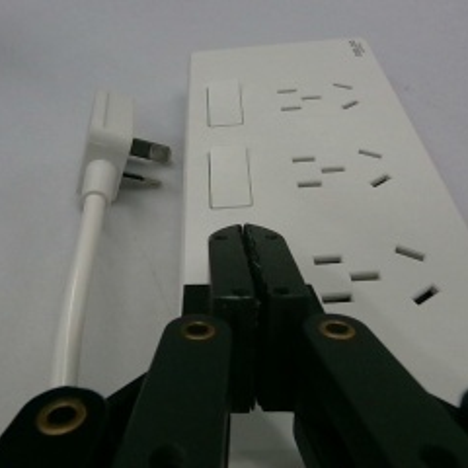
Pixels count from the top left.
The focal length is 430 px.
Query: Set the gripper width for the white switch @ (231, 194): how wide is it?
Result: Somewhere near 1.3cm.
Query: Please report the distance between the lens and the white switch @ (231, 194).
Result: Its depth is about 14.0cm.
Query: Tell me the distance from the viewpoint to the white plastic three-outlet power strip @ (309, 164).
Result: I'd say 14.6cm.
